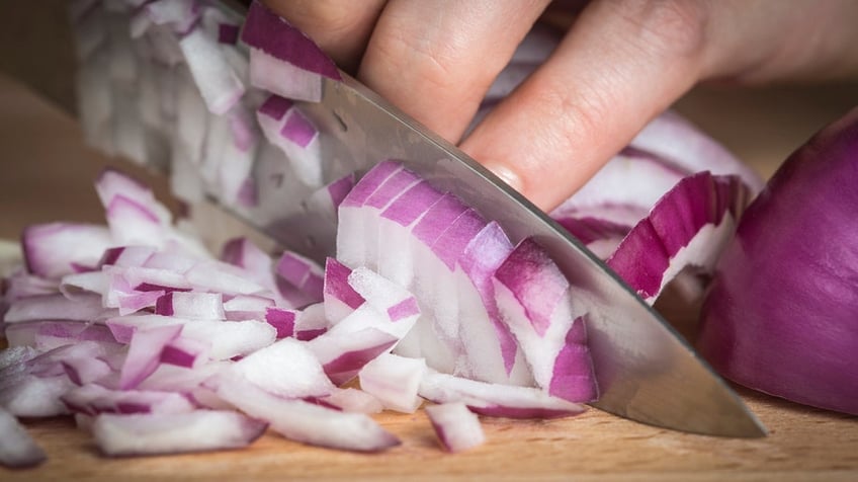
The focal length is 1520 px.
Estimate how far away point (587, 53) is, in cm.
27.9
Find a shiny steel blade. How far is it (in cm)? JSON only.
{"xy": [614, 309], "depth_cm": 24.4}
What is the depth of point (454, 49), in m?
0.267
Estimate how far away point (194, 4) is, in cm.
29.2
